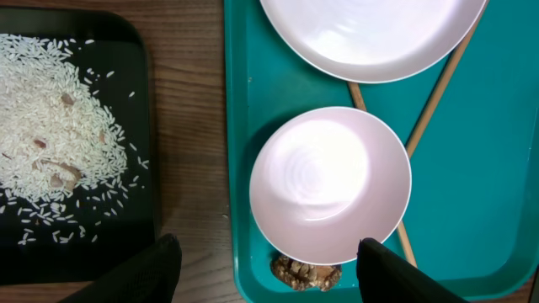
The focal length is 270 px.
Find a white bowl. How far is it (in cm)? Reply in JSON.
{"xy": [330, 189], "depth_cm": 23.2}
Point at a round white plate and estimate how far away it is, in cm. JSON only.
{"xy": [371, 41], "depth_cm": 22.2}
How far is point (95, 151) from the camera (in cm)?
21.7
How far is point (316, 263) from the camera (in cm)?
20.5
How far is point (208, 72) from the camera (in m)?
0.220
